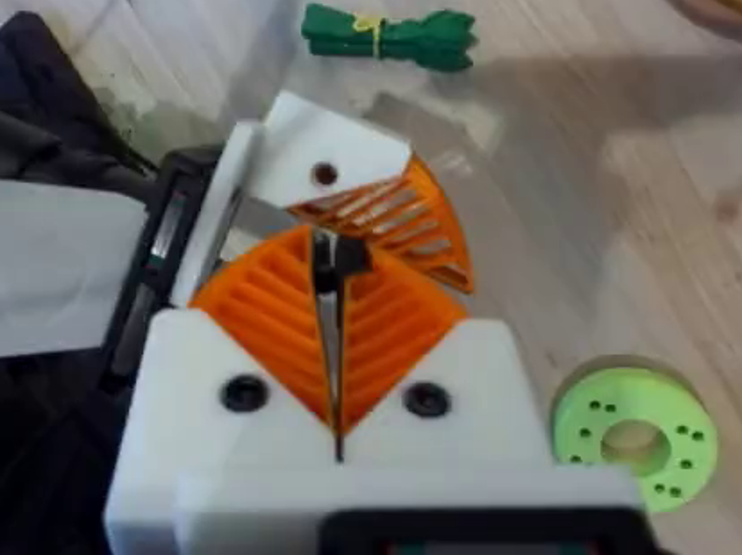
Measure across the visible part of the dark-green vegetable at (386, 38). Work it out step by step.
Real size: about 9.9 cm
Endpoints: (301, 35), (475, 42)
Apparent size = sqrt((475 - 301)^2 + (42 - 35)^2) = 174 px
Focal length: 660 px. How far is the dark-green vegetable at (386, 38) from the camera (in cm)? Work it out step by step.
Depth = focal length * real size / apparent size = 660 * 9.9 / 174 = 37.6 cm
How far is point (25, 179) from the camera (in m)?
0.244
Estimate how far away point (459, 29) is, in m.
0.359
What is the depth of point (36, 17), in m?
0.444
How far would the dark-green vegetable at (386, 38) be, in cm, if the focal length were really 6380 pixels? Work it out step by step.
Depth = focal length * real size / apparent size = 6380 * 9.9 / 174 = 363.0 cm
